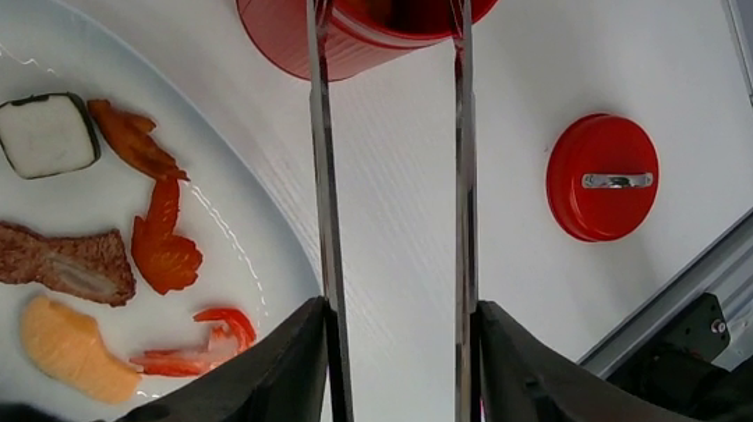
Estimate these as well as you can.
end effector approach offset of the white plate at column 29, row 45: 17.9 centimetres.
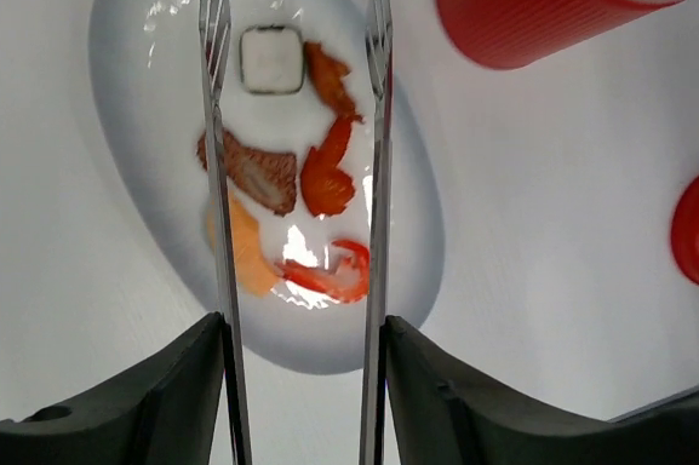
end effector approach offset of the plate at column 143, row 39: 22.9 centimetres.
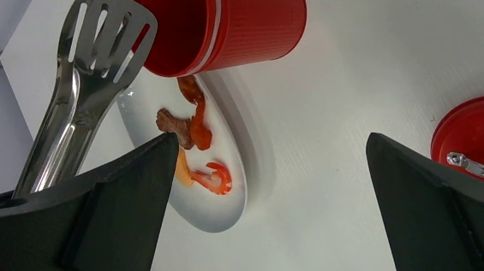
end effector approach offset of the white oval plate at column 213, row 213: 9.8 centimetres.
